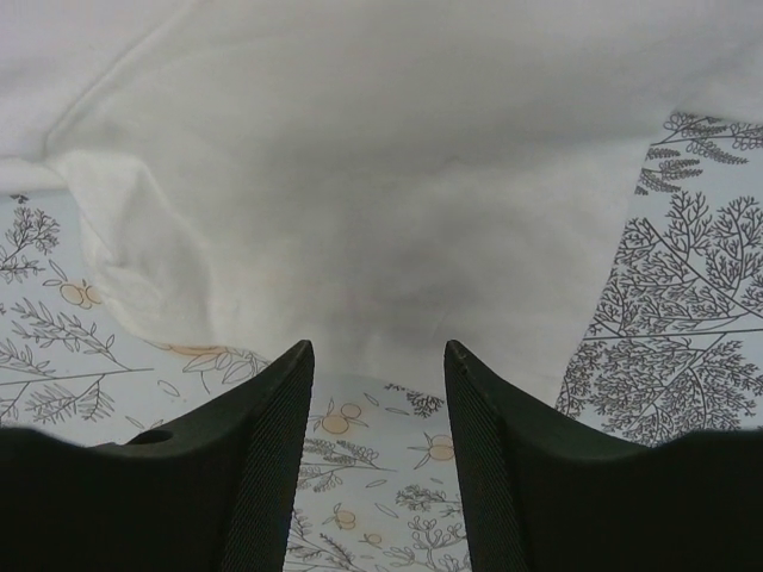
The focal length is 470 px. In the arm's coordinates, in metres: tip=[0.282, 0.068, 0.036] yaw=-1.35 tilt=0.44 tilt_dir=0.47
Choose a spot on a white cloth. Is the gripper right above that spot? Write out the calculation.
White cloth: at (377, 179)
Going straight down, the gripper lands at: (386, 311)
Gap right in the image ~ -0.003 m
Gap up in the image ~ 0.049 m
Image right, in the arm's axes = (cos(yaw), sin(yaw)) = (cos(-1.35), sin(-1.35)) = (0.219, -0.976)
Image up, in the arm's axes = (-sin(yaw), cos(yaw)) = (0.976, 0.219)
Move = gap right * image right + gap up * image up = -0.003 * (0.219, -0.976) + 0.049 * (0.976, 0.219) = (0.047, 0.014) m
Goal = tip + move = (0.282, 0.068) + (0.047, 0.014) = (0.329, 0.082) m
Length of the move = sqrt(0.047**2 + 0.014**2) = 0.049 m
Lined up (within 0.02 m)? 0.049 >= 0.02, so no
